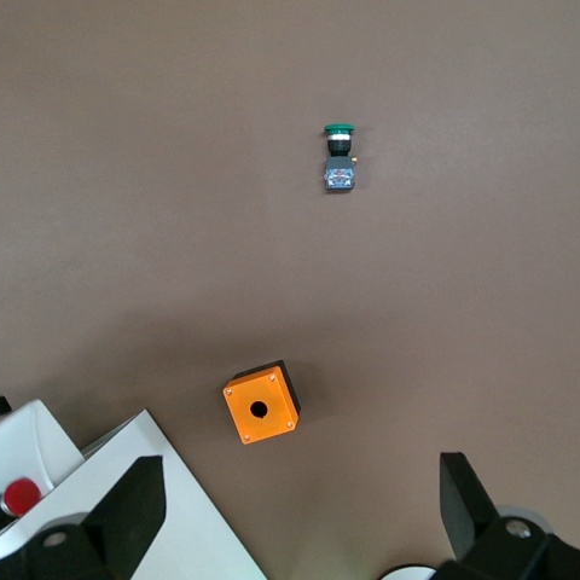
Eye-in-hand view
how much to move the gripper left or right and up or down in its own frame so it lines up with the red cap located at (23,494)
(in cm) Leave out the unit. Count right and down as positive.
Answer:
(-28.5, 16.7)
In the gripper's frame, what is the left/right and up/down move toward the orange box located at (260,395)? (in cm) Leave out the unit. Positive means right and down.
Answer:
(-7.8, 12.0)
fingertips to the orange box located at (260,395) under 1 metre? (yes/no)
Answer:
yes
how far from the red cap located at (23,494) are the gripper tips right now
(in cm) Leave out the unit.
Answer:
42.5
